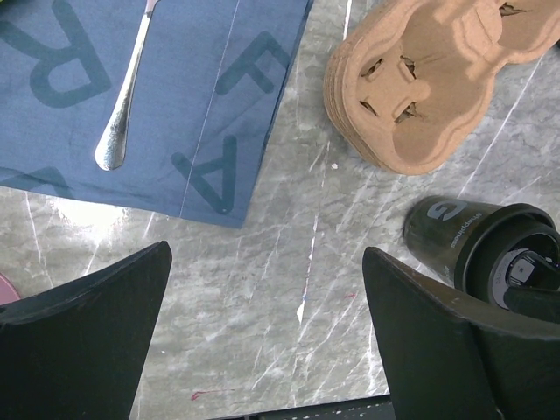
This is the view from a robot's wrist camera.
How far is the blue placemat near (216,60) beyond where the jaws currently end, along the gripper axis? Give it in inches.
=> 6.1 in
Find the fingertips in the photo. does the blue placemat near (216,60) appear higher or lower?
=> Higher
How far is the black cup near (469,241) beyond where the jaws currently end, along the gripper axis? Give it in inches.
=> 2.5 in
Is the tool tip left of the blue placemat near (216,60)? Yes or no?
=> No
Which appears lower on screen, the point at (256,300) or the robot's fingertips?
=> The point at (256,300)
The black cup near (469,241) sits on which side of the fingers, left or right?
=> Right
